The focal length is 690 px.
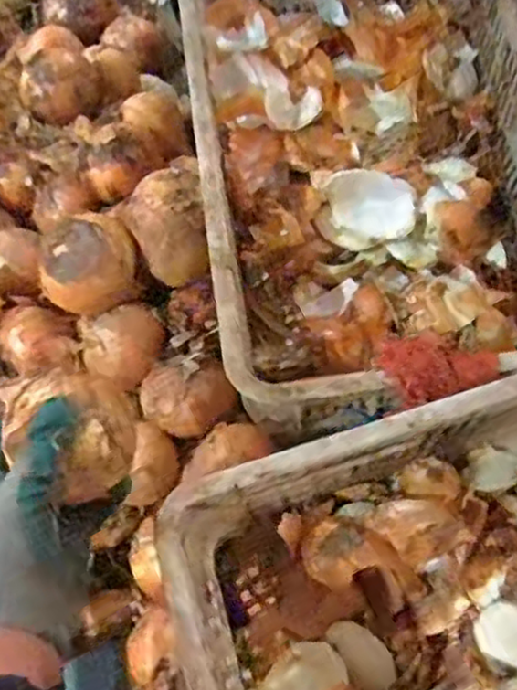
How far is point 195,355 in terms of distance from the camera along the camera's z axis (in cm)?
73.3

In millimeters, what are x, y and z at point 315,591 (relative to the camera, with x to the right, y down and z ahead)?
(51, 222, 615)

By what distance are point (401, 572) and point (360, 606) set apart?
47 mm

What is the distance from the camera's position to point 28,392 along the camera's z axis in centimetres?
51.5

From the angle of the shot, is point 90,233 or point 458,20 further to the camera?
point 458,20

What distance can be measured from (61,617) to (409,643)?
31.1cm

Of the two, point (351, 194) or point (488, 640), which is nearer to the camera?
point (488, 640)

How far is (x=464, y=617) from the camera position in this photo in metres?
0.592

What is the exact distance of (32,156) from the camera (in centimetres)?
82.3

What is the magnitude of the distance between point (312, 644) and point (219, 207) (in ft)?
1.332

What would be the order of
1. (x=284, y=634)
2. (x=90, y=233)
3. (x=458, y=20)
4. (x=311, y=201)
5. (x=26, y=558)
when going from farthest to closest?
1. (x=458, y=20)
2. (x=311, y=201)
3. (x=90, y=233)
4. (x=284, y=634)
5. (x=26, y=558)

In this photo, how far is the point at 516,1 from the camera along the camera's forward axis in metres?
0.722

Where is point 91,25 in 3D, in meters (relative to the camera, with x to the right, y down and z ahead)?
(-0.239, -0.460, 1.027)

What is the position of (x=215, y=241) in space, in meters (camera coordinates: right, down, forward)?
(-0.039, -0.093, 0.630)

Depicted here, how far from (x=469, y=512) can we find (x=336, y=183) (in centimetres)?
36.7

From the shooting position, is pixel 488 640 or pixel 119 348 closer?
pixel 488 640

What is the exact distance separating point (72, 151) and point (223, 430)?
38.7cm

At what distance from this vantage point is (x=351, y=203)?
0.739 metres

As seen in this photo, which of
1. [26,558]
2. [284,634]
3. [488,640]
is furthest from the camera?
[284,634]

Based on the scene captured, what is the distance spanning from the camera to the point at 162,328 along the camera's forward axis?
29.36 inches

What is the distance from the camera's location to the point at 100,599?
0.742 metres

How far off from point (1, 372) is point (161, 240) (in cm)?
21.0

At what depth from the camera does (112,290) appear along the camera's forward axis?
704 mm
